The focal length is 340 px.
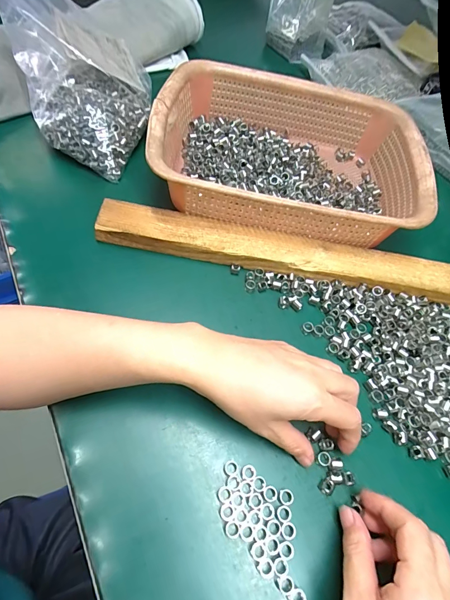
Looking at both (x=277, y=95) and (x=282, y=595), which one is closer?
(x=282, y=595)

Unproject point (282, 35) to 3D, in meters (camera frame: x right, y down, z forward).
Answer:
(0.095, -0.436, 0.561)

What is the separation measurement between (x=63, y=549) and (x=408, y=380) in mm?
361

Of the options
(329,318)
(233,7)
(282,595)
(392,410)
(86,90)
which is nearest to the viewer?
(282,595)

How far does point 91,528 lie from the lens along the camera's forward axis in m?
0.240

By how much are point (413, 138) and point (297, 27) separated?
30.6 centimetres

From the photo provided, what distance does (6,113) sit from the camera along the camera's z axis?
0.435 meters

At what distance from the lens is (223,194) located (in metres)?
0.320

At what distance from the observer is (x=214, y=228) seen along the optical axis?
358 millimetres

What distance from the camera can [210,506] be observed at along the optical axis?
252mm

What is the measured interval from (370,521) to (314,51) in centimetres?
67.1

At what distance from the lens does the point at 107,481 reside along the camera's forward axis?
0.844 ft

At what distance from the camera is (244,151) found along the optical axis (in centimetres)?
42.3

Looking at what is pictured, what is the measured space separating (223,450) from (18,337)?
6.87 inches

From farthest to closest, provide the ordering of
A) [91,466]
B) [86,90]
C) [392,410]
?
[86,90] > [392,410] > [91,466]

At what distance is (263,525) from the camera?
9.58 inches

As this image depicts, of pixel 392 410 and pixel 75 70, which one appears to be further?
pixel 75 70

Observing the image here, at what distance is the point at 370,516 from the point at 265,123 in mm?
447

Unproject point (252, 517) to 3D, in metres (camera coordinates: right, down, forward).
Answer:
(0.020, 0.156, 0.245)

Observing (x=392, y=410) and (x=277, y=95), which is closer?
(x=392, y=410)

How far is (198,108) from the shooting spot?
43.6 centimetres

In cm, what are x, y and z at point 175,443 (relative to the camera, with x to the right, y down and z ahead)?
(-3.9, 11.4, 27.1)

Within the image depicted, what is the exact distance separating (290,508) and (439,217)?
40.9cm
